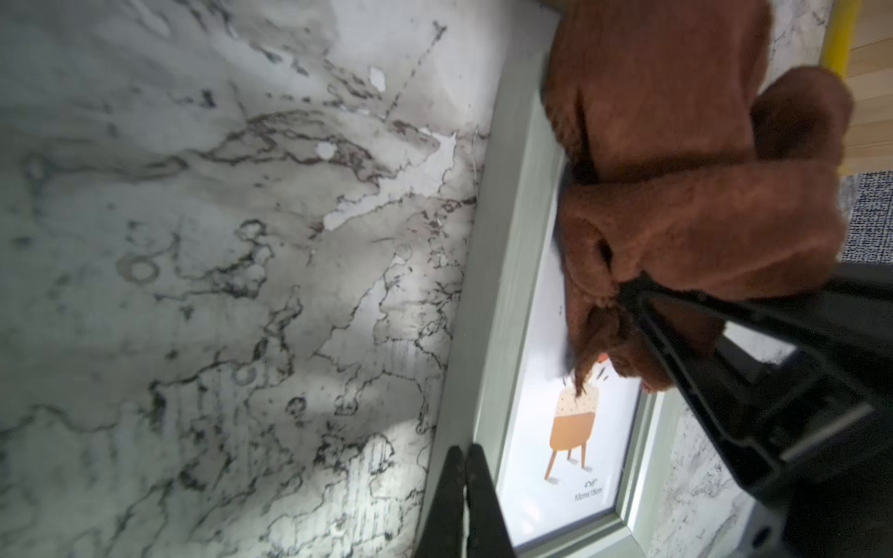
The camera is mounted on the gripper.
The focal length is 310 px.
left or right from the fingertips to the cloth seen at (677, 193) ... Right.
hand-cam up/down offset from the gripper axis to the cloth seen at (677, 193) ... 0.07 m up.
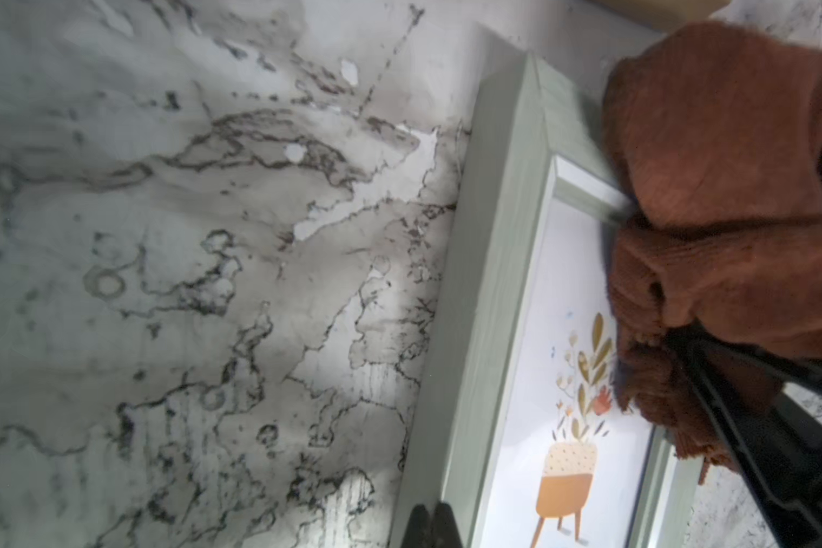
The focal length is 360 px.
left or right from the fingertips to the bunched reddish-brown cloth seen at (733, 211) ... Right.
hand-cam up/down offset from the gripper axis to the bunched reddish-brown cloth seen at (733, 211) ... 0.07 m up.
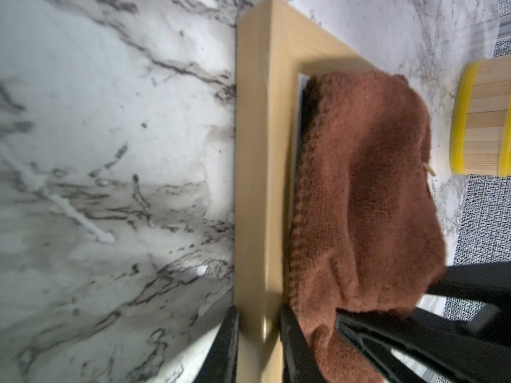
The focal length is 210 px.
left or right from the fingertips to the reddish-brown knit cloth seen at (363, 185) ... Right.
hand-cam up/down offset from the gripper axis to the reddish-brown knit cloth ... 0.05 m up.
